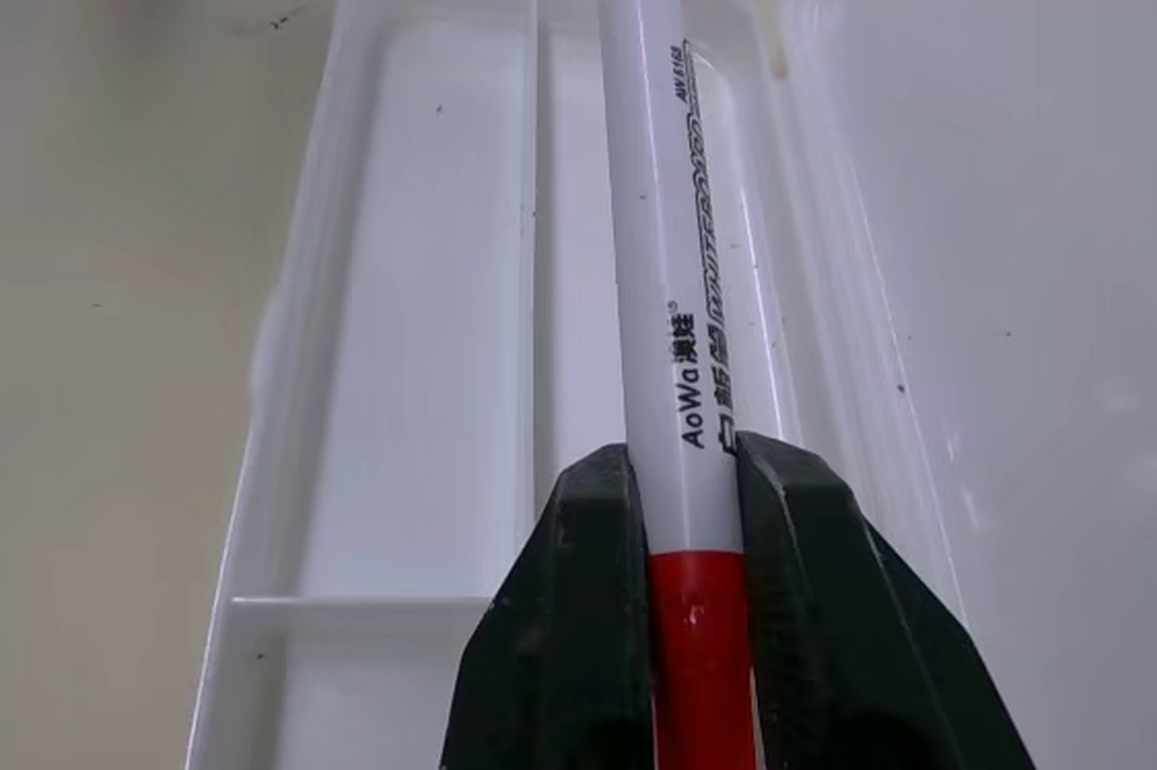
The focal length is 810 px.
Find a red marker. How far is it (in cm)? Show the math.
Pixel: (665, 260)
Edges: (624, 413), (731, 405)
Size in the image = √((731 - 624)² + (413 - 405)²) = 107 px
Actual size ≈ 1.3 cm
Depth = focal length × actual size / size in the image = 810 × 1.3 / 107 = 9.8 cm
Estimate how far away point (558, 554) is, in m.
0.072
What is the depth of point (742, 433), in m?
0.095
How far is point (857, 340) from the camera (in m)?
0.151
